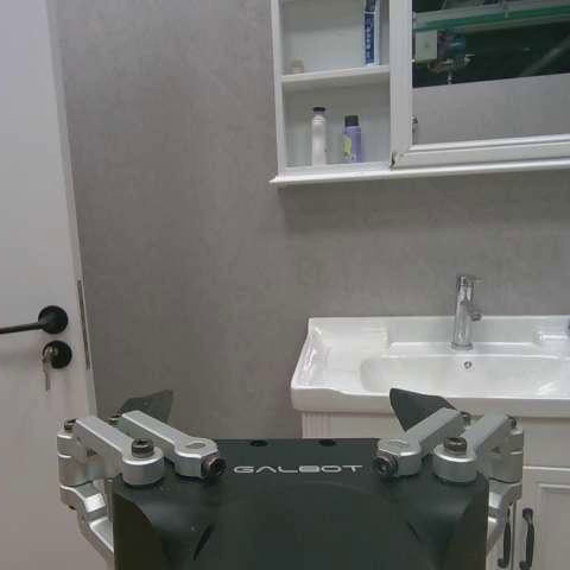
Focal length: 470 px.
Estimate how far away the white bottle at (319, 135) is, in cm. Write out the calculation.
True size ~ 13.9 cm
Edge pixels: (319, 107), (319, 164)
Size in pixels = 164 - 107 = 57 px
Depth = focal length * true size / size in pixels = 470 * 13.9 / 57 = 114.6 cm
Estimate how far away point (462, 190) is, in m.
1.166
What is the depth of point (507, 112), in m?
1.056
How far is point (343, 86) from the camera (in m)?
1.156
